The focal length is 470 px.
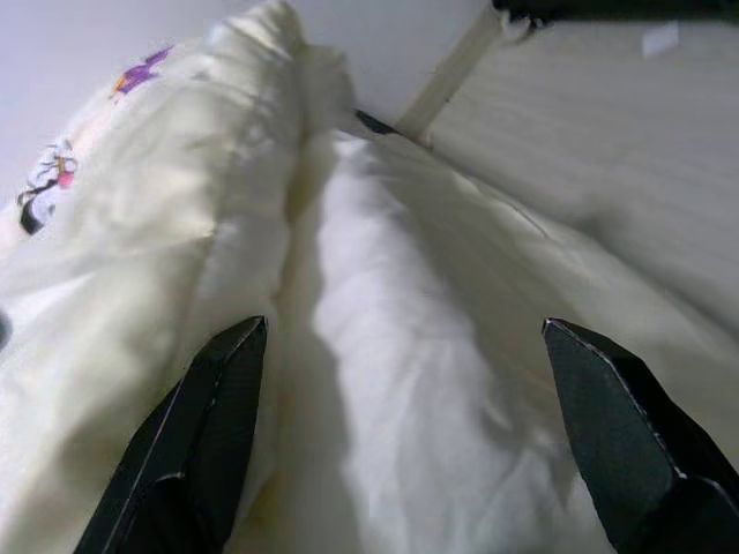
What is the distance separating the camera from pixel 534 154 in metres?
0.866

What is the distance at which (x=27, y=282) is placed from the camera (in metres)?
0.130

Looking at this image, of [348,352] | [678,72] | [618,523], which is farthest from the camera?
[678,72]

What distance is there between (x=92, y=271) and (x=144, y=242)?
0.016m

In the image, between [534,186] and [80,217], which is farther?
[534,186]

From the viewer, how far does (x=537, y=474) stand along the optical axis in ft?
0.306

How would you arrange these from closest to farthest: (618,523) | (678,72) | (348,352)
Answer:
(618,523), (348,352), (678,72)

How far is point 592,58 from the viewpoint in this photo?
0.877 metres

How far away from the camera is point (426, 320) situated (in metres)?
0.115

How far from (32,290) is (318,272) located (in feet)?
0.258

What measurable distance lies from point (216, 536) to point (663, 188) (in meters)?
0.912

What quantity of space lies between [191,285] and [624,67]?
976 millimetres

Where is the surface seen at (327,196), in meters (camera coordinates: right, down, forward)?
(-0.016, -0.032, 0.204)

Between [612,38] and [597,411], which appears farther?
[612,38]

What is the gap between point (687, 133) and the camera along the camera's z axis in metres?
0.802

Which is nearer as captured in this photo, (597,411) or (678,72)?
(597,411)

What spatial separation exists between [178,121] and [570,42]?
0.944 meters

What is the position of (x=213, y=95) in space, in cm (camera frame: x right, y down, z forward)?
(-6.8, -7.9, 21.2)

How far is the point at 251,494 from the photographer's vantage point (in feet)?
0.303

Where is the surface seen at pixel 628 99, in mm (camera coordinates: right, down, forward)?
(473, -307, 839)

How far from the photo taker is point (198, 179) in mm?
157

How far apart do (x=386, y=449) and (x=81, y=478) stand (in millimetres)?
55

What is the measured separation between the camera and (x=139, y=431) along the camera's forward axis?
73 mm
